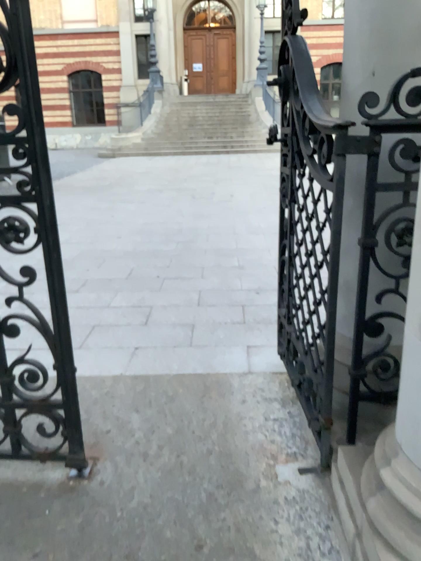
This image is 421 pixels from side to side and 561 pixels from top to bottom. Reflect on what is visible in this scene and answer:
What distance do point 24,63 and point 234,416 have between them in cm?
140

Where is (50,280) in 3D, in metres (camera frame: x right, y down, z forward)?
(-0.46, 0.02, 1.36)

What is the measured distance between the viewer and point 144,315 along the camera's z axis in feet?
9.55

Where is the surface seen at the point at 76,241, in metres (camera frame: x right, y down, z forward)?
(-1.34, -0.34, 4.74)

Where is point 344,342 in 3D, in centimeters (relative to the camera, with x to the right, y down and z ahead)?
(47, 24, 165)

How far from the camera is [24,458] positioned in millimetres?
1598

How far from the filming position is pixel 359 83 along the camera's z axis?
4.92 feet

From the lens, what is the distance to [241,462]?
1.60m

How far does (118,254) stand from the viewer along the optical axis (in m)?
4.27

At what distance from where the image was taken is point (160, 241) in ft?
15.3

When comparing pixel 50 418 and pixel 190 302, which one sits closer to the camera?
pixel 50 418

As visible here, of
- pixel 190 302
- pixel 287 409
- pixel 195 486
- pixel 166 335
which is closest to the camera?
pixel 195 486

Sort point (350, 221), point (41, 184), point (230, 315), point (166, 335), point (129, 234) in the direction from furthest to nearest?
point (129, 234)
point (230, 315)
point (166, 335)
point (350, 221)
point (41, 184)

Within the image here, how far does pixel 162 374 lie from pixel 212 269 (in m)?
1.68

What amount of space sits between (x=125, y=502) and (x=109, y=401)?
0.58 m

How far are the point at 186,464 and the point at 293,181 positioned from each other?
1105 mm

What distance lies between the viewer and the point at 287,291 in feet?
6.67

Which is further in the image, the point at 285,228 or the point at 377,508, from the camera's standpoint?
the point at 285,228

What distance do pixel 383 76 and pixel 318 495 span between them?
1299 mm

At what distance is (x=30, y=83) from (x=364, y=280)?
1.20 meters

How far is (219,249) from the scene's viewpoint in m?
4.32

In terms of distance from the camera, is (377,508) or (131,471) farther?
(131,471)

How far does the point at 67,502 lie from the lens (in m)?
1.45
